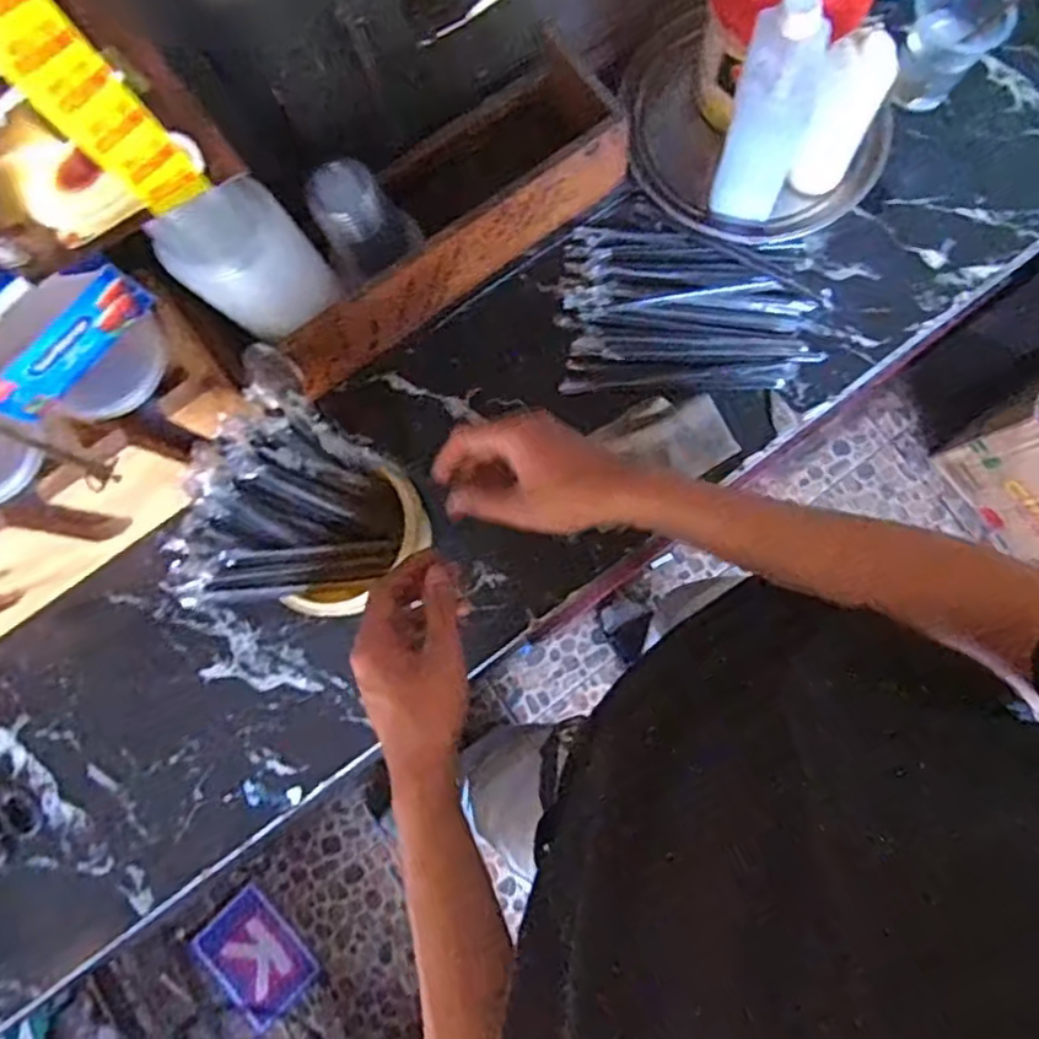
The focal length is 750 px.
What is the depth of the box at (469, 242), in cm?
72.4
